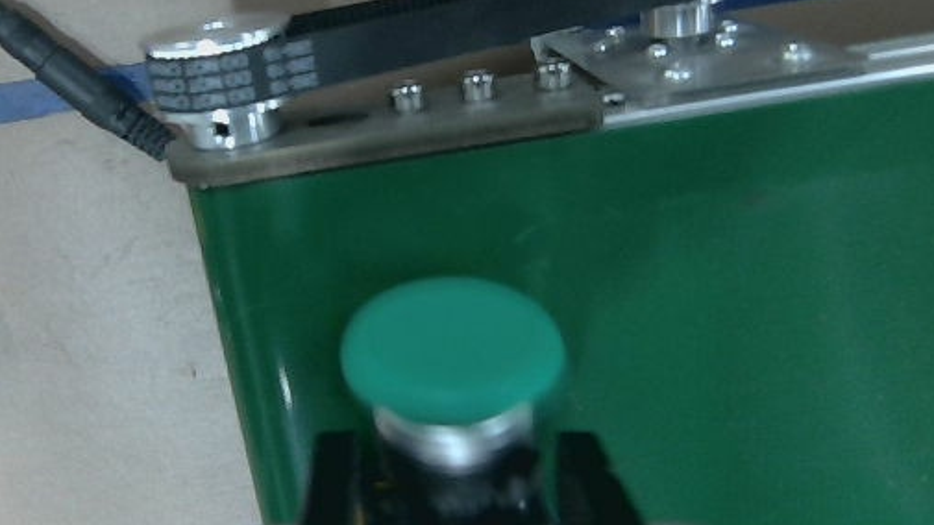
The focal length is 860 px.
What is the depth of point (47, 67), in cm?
21.0
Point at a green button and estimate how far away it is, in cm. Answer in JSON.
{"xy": [442, 350], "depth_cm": 15.4}
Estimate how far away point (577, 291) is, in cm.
17.4
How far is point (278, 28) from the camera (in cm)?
15.5
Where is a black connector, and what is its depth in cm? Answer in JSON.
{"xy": [60, 71], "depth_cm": 21.1}
